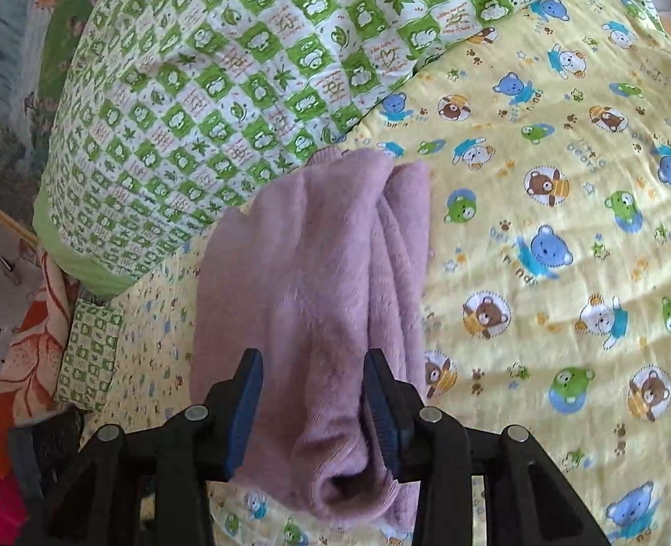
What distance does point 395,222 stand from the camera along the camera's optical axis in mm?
200

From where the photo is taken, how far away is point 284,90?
0.929ft

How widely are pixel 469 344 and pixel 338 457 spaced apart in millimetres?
99

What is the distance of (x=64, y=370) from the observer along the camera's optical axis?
59.4cm

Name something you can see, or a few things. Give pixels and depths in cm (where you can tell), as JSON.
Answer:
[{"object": "yellow bear-print bed sheet", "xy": [562, 259], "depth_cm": 14.3}, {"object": "folded mauve knit garment", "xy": [315, 298]}]

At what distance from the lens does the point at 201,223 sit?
0.49 m

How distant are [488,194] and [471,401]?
131mm

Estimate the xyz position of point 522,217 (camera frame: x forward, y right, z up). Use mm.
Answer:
(163, 118, 35)

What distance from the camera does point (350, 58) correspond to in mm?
248

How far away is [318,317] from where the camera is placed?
0.562ft

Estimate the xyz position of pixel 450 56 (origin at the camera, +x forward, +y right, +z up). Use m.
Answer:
(0.208, 0.109, 0.194)

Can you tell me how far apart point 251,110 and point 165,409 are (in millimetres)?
462

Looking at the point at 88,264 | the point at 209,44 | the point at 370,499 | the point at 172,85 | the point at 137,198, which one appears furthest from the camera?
the point at 88,264

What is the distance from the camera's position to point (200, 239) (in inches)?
18.72

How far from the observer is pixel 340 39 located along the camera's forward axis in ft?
0.79

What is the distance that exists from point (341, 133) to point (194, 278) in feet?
1.04

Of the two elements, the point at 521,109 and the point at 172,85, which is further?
the point at 172,85

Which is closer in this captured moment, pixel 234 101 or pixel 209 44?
pixel 209 44
